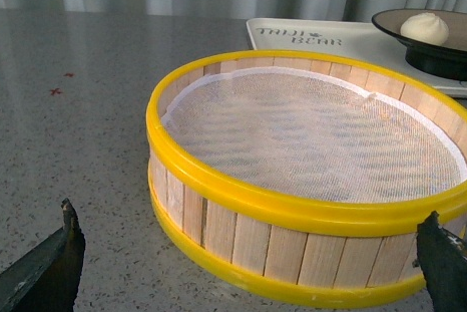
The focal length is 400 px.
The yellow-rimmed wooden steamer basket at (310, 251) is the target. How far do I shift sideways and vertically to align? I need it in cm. 3.8 centimetres to the right, 6.6 centimetres down
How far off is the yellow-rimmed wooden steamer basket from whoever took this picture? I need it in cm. 18.9 centimetres
